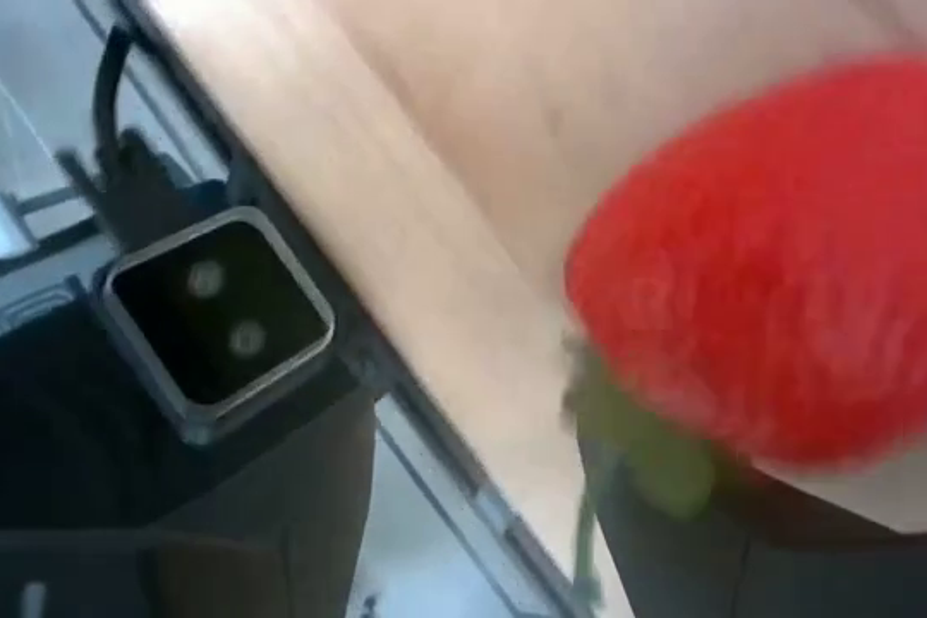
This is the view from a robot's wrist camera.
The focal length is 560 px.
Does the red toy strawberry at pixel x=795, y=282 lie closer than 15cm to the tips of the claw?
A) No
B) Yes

B

